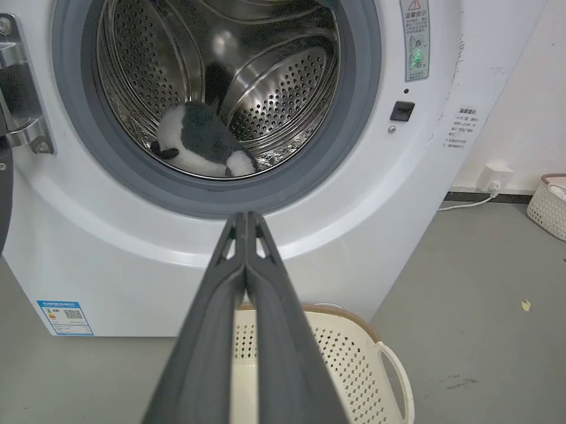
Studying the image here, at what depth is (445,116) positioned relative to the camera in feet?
1.088

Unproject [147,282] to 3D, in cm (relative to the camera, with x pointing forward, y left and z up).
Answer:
(42.7, 21.2, -11.0)

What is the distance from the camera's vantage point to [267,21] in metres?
0.579

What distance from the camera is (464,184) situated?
1.112 m

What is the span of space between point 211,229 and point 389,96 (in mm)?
280

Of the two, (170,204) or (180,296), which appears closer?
(170,204)

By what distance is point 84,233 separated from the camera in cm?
35.5

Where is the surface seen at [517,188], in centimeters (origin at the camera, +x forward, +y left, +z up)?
(117.5, -89.1, 9.2)

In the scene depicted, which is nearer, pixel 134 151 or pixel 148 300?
pixel 134 151

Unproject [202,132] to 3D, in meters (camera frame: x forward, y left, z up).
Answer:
(0.489, 0.144, 0.140)

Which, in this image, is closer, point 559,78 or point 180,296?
point 180,296

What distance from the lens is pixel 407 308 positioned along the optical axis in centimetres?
72.8

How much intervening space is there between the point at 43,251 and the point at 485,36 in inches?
22.75

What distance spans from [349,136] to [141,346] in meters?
0.530

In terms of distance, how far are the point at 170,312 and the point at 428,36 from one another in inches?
20.59

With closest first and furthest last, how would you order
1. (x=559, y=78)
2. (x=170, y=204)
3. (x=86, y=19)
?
(x=86, y=19)
(x=170, y=204)
(x=559, y=78)

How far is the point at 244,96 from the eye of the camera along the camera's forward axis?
2.205ft

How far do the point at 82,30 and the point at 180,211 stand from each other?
0.226m

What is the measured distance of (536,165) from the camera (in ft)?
3.686

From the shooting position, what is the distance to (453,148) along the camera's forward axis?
35.9cm

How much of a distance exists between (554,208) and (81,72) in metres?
1.397

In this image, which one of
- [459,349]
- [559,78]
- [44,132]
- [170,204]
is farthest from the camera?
[559,78]

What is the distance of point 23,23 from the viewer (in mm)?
226
